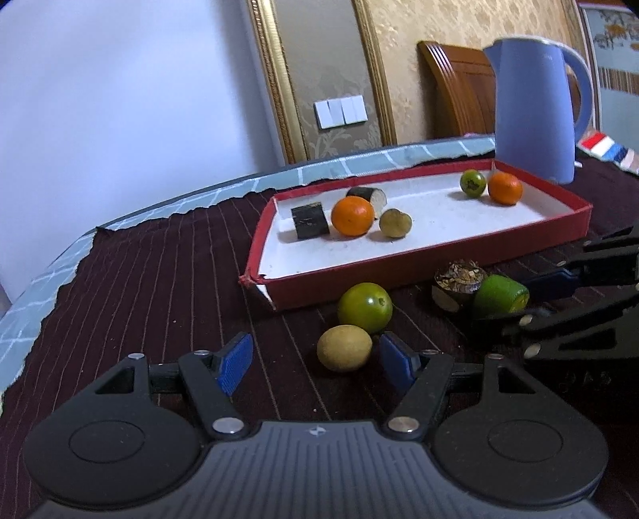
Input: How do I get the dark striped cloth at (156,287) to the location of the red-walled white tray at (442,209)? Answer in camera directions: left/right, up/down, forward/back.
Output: right: 32.1 cm, up: 8.7 cm and forward: 1.4 cm
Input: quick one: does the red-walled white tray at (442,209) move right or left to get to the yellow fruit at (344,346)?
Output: left
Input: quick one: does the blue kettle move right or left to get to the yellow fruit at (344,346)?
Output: left
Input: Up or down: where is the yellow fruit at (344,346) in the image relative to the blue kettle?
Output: down
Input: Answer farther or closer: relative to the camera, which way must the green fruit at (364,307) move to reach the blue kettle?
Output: farther
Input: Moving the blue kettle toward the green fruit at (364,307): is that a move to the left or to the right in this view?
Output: left
